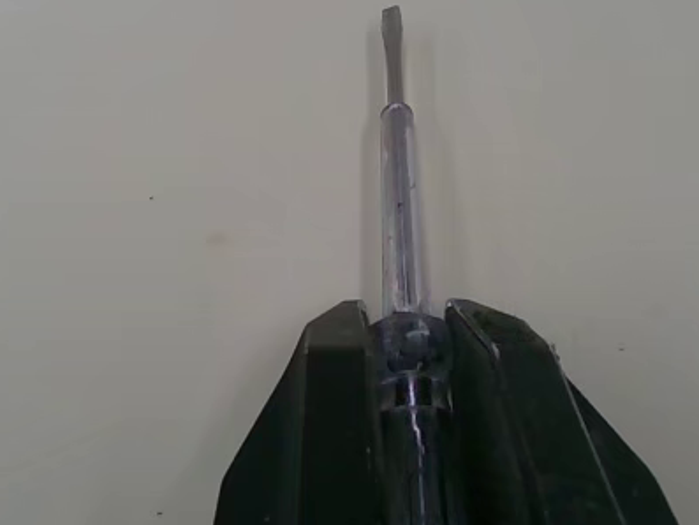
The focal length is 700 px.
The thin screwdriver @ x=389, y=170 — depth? roughly 110 mm
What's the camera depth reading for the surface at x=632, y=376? roughly 100 mm
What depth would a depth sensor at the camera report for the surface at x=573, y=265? roughly 109 mm
